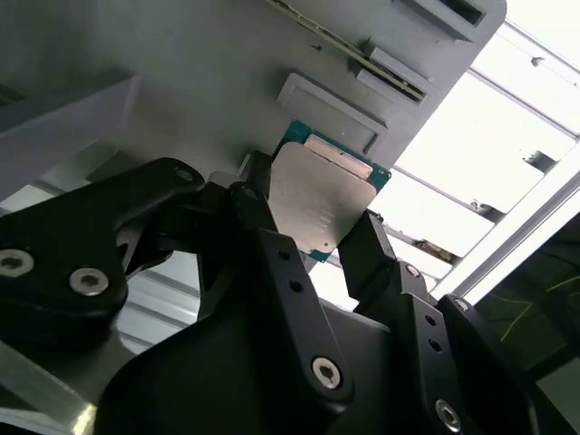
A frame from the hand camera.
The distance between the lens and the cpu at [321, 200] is 0.149 metres.
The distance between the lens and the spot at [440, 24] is 0.156 metres.
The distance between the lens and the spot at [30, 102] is 0.127 metres.
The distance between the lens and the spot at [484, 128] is 0.196 metres.
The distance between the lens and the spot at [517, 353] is 1.449 metres.
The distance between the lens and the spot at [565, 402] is 1.377 metres.
